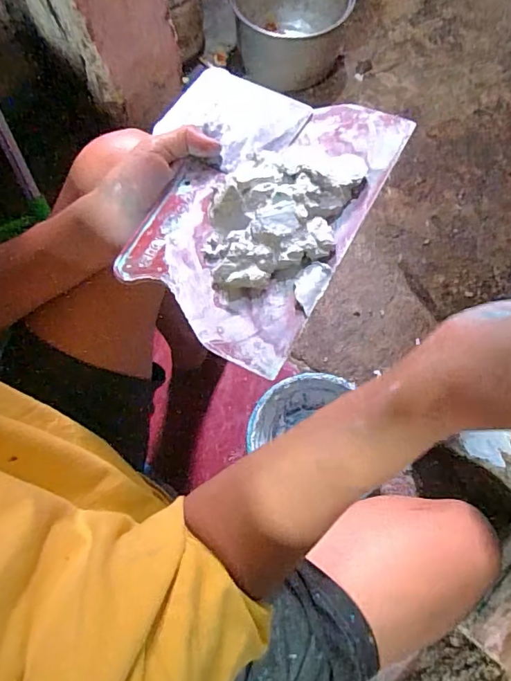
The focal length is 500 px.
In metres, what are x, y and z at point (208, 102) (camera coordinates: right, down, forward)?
(-0.037, -0.191, 0.397)

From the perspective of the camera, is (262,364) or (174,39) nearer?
(262,364)

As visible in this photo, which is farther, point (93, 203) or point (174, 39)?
point (174, 39)

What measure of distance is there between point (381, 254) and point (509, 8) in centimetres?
74.4

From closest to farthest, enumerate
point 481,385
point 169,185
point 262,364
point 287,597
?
point 481,385 < point 262,364 < point 169,185 < point 287,597

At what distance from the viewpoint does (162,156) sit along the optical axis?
362mm

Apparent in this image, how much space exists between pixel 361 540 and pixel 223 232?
0.345m

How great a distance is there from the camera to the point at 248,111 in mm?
383

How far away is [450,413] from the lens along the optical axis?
0.195 meters

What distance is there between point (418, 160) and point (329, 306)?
0.385 metres

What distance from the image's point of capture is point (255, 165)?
0.347 meters

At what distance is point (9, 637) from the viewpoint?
0.201 meters

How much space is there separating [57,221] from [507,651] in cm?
53.9

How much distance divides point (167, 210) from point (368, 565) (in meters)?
0.383

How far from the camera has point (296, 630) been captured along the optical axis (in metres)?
0.457

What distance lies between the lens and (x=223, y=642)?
0.271m

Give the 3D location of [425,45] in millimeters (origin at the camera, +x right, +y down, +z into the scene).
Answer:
(387, -673, 1130)

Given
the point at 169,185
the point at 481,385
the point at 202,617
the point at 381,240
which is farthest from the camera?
the point at 381,240

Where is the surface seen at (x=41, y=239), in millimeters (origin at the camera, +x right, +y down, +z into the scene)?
(-173, -81, 401)

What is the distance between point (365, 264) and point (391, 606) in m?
0.592

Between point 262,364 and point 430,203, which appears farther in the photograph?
point 430,203

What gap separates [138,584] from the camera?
0.803 feet

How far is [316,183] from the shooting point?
0.325 metres
